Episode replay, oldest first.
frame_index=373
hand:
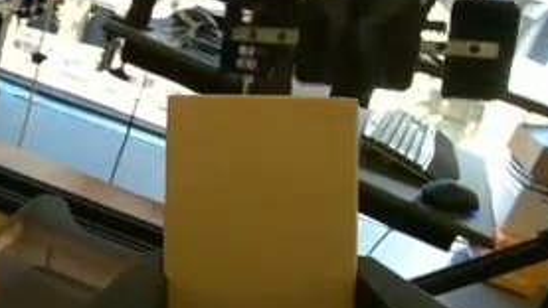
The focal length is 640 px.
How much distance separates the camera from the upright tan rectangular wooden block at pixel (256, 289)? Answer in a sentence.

The z-distance from the camera to the upright tan rectangular wooden block at pixel (256, 289) is 3.8 inches.

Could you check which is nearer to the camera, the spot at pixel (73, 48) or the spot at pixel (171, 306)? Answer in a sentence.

The spot at pixel (73, 48) and the spot at pixel (171, 306) differ in depth, and the closer of them is the spot at pixel (171, 306).

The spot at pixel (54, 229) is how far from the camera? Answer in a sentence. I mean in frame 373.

Seen from the camera, the spot at pixel (54, 229) lies at a depth of 25.0 inches.

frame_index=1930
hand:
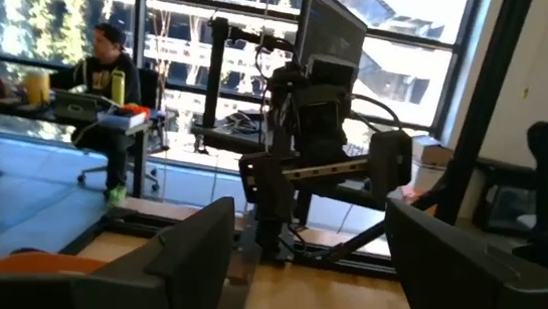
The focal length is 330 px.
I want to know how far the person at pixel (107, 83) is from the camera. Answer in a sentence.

The person at pixel (107, 83) has a depth from the camera of 93.3 inches.

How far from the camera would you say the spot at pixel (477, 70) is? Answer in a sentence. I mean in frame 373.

From where the picture was taken, the spot at pixel (477, 70) is about 16.7 inches away.

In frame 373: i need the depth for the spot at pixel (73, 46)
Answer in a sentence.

The spot at pixel (73, 46) has a depth from the camera of 136.2 inches.

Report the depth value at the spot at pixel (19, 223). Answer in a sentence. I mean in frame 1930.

Measured from the camera, the spot at pixel (19, 223) is 88.1 inches away.

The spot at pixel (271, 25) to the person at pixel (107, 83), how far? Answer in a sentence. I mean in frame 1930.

Measured point to point, the spot at pixel (271, 25) and the person at pixel (107, 83) are 68.0 inches apart.

